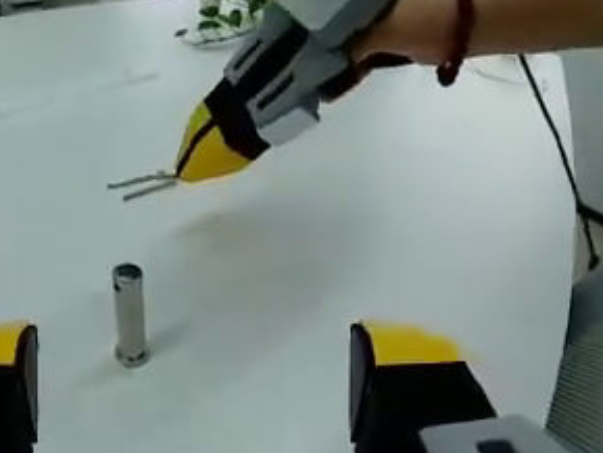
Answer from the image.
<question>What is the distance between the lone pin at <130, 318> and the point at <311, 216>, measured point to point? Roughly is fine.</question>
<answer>roughly 196 millimetres</answer>
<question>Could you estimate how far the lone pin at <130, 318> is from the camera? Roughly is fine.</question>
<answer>roughly 196 millimetres</answer>
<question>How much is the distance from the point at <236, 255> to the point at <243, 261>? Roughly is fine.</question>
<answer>roughly 7 millimetres</answer>
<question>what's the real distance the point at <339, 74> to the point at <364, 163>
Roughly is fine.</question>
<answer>roughly 240 millimetres</answer>
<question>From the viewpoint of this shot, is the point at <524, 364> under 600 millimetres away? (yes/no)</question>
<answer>yes</answer>
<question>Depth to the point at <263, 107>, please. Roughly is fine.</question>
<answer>roughly 242 millimetres</answer>
